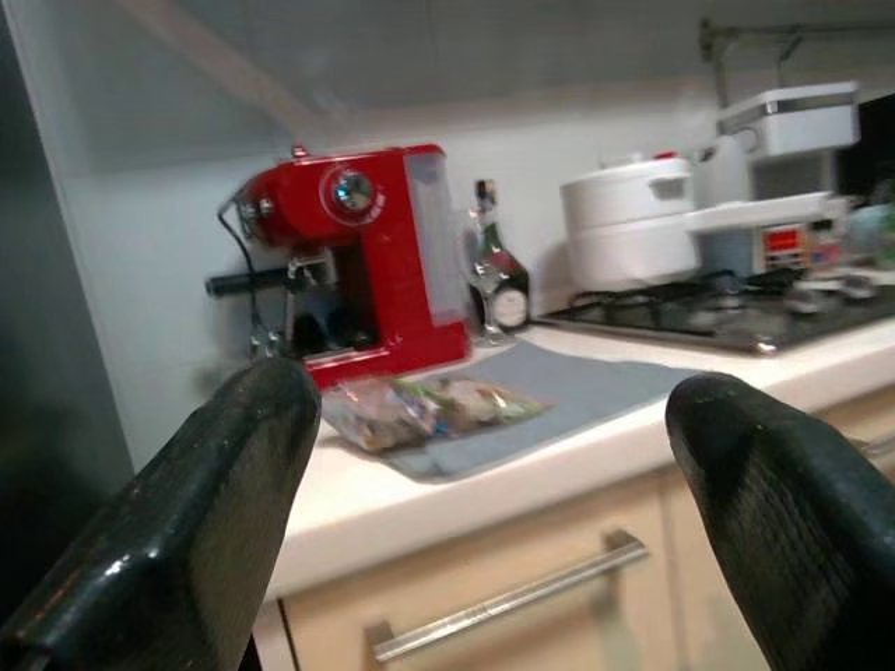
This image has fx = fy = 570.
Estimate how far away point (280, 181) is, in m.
0.629
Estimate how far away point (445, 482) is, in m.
0.343
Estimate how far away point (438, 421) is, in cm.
39.2
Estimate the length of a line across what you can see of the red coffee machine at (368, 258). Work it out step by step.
Physical size ≈ 25.9 cm
Opposite edges: (254, 275), (456, 246)
Size in the image = √((456 − 254)² + (275 − 246)²) = 204 px
